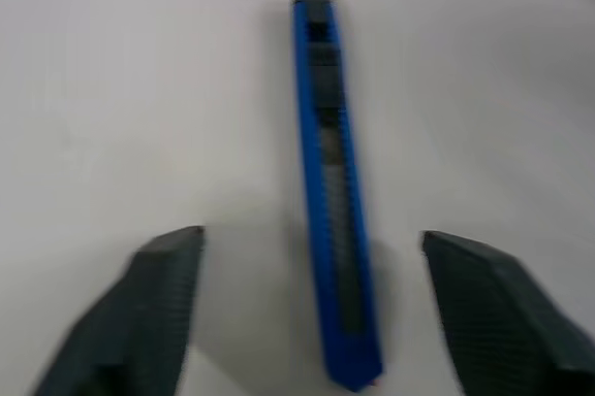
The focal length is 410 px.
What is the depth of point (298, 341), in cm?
10.5
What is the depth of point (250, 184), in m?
0.120
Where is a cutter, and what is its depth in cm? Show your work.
Position in the image: (331, 190)
Edges: (306, 190), (359, 184)
Apparent size = √((359 − 306)² + (190 − 184)²) = 53 px
True size ≈ 1.5 cm
Depth = focal length × true size / apparent size = 410 × 1.5 / 53 = 11.6 cm
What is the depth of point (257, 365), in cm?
10.2
